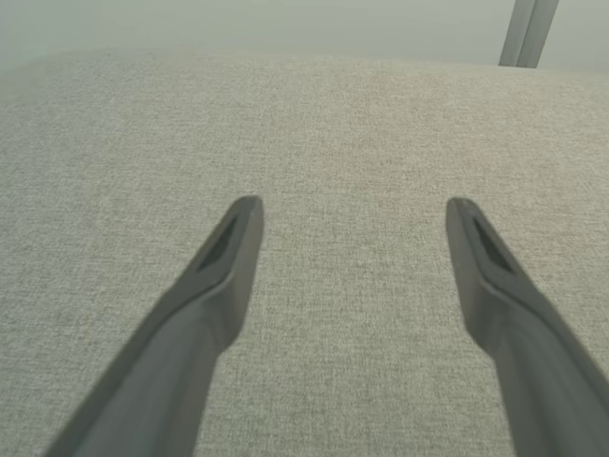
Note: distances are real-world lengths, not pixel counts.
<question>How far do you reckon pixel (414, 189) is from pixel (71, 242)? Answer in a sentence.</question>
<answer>Measured in 3D, the distance from pixel (414, 189) to pixel (71, 242) is 0.184 metres.</answer>
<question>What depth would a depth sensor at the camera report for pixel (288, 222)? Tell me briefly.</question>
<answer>Pixel (288, 222) has a depth from the camera of 0.245 metres.</answer>
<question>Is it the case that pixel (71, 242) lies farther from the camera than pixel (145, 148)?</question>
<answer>no</answer>
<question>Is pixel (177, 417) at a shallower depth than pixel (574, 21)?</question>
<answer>yes</answer>
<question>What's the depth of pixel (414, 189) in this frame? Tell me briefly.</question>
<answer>The range from the camera to pixel (414, 189) is 0.265 metres.</answer>
